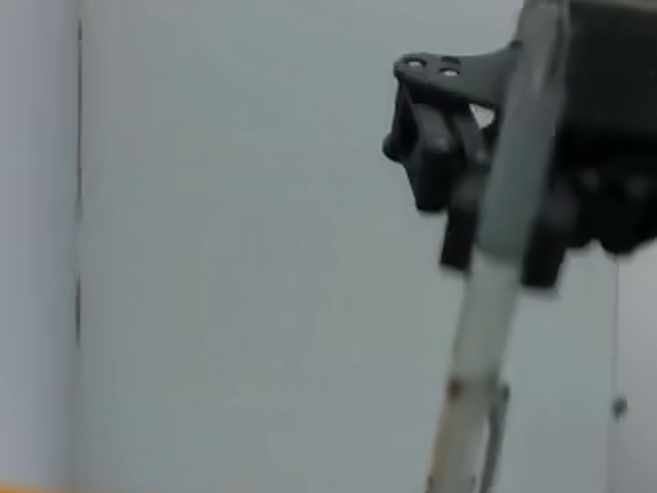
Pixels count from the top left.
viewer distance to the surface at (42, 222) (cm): 86.0
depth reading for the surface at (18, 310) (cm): 82.3
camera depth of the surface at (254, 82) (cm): 88.6
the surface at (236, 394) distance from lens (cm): 89.1
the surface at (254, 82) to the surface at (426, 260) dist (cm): 17.9
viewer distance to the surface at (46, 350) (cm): 86.9
